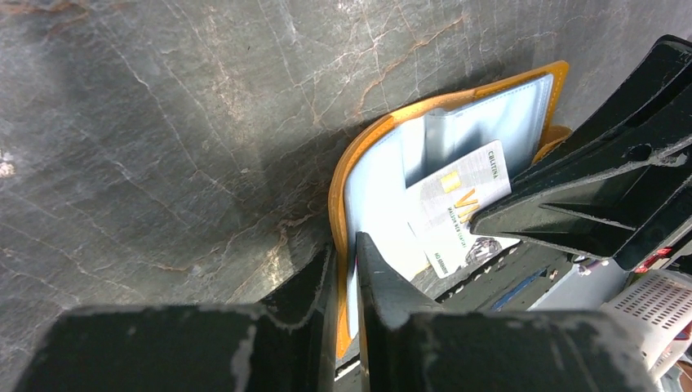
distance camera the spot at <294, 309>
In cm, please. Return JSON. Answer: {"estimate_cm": 7.3}
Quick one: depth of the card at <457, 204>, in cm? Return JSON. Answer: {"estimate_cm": 17.6}
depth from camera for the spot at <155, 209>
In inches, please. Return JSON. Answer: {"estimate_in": 4.2}
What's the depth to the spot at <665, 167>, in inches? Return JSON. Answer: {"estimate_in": 6.4}
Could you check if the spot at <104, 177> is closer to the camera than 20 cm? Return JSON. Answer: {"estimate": true}
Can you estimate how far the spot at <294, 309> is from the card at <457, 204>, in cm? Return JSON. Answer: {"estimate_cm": 12.3}
